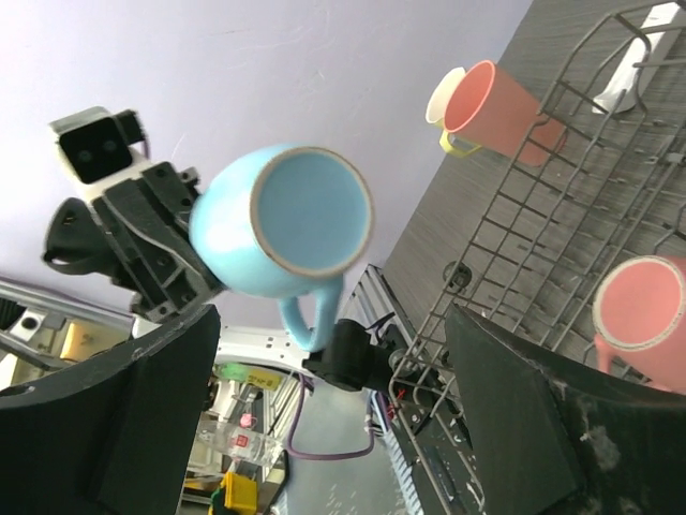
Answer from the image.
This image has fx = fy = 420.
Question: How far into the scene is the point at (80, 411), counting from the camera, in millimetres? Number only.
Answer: 73

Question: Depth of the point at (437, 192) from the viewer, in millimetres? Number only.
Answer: 738

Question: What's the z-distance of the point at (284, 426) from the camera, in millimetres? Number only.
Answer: 1014

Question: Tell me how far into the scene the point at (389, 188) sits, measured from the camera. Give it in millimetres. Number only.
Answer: 833

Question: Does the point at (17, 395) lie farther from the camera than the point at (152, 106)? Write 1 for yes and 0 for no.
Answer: 0

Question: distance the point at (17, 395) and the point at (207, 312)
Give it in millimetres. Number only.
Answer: 70

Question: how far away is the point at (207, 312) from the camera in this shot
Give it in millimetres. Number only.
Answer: 139

